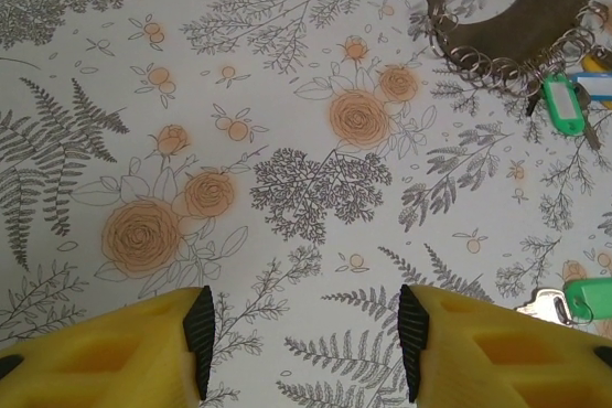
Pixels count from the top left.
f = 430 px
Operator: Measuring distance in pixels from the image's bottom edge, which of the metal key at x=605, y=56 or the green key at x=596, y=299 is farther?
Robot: the metal key
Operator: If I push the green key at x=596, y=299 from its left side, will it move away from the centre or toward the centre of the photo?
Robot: away from the centre
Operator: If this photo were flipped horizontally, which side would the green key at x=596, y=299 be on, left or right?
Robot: left
